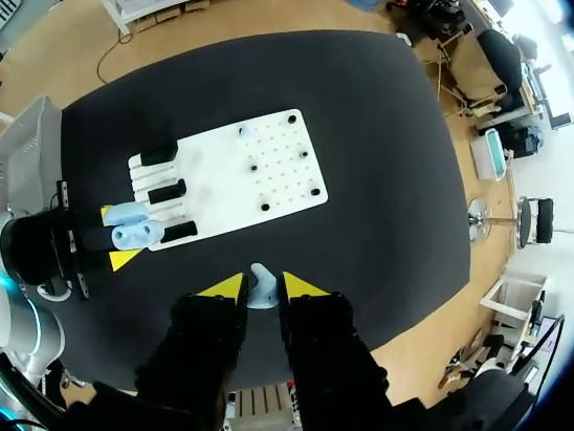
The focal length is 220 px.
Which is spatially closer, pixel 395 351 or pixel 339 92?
pixel 339 92

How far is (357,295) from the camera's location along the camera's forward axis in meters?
0.369

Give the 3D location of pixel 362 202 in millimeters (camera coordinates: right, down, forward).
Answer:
(129, -20, 362)

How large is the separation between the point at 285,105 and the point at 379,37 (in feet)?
1.076

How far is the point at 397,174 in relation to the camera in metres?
0.373

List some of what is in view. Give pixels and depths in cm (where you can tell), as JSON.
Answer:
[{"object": "case", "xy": [138, 235], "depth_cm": 16.5}, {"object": "small light blue earbud", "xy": [261, 288]}]

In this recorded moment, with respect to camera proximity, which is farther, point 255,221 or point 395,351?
point 395,351

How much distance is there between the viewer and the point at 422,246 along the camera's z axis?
0.391m

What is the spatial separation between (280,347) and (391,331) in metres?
0.237

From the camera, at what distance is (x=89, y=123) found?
270 mm

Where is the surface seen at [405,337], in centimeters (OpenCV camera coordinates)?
(87.1, 89.8, 126.5)

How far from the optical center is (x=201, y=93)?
310 millimetres

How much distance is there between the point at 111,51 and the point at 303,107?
1.665 metres

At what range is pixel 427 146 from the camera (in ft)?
1.270

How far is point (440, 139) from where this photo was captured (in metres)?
0.395

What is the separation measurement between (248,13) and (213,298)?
1.682m

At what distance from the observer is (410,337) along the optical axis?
1.274 meters

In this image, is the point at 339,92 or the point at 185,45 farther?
the point at 185,45
